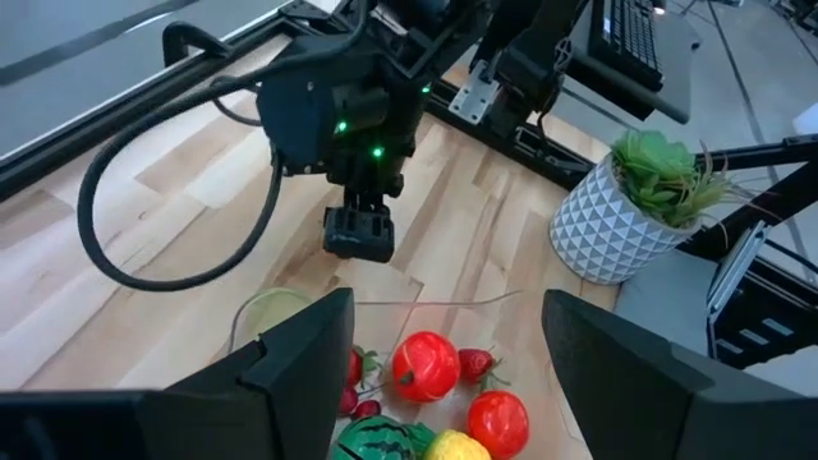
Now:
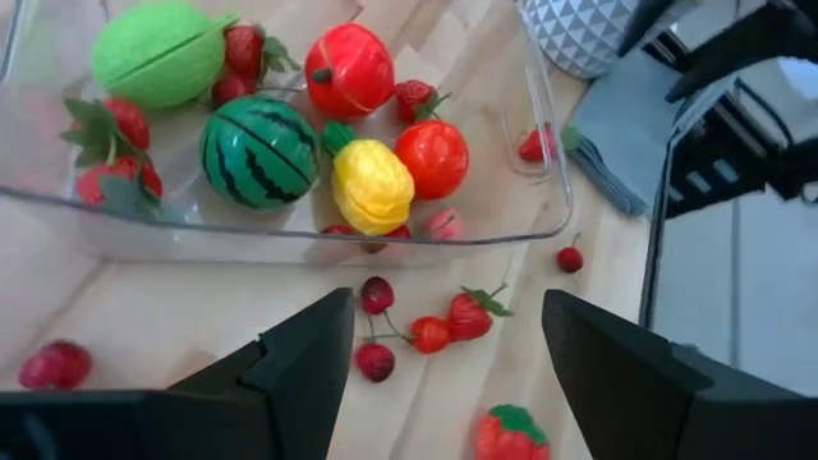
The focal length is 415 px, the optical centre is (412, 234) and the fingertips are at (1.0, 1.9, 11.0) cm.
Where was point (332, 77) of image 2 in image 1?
[414, 377]
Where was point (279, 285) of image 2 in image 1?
out of view
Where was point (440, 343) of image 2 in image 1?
out of view
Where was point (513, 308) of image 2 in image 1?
out of view
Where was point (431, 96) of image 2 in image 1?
[489, 365]
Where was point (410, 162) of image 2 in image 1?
[482, 435]
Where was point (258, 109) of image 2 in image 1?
[371, 442]
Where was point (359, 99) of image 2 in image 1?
[436, 392]
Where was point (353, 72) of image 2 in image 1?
[429, 375]
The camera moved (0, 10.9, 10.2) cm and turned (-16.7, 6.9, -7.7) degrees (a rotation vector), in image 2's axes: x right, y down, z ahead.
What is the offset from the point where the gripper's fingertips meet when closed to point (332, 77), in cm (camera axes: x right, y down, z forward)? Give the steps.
Same point in image 1: (414, 377)
Lens distortion: small
Corrected for the turn = (414, 377) rotated by (16.7, -6.9, 7.7) degrees = (354, 247)
Disparity in y = 247 - 77 = 170 px
Pixels from centre = 247 - 234 = 13 px
Depth = (focal length * move down - pixels from centre * move ahead) / disparity = (415 * 10.9 - 13 * 10.2) / 170 = (4523.5 - 132.6) / 170 = 4390.9 / 170 = 25.8 cm
Right of the camera = (x - centre x) * depth / focal length = (332 - 412) * 25.8 / 415 = -5.0 cm
Down from the camera = (y - centre y) * depth / focal length = (77 - 234) * 25.8 / 415 = -9.8 cm
From the fingertips = (right, down, depth) - fingertips = (-5.0, -9.8, 25.8) - (1.0, 1.9, 11.0) = (-6.0, -11.7, 14.8) cm
Would the fingertips close on that exact spot? no
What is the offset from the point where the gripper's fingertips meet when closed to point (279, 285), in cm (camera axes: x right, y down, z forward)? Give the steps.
Same point in image 1: out of view, so can't triangulate
Depth ≈ 24.3 cm
Right of the camera = (x - centre x) * depth / focal length = (279 - 412) * 24.3 / 415 = -7.8 cm
Down from the camera = (y - centre y) * depth / focal length = (285 - 234) * 24.3 / 415 = 3.0 cm
From the fingertips = (right, down, depth) - fingertips = (-7.8, 3.0, 24.3) - (1.0, 1.9, 11.0) = (-8.8, 1.1, 13.3) cm
Would the fingertips close on that exact spot? no
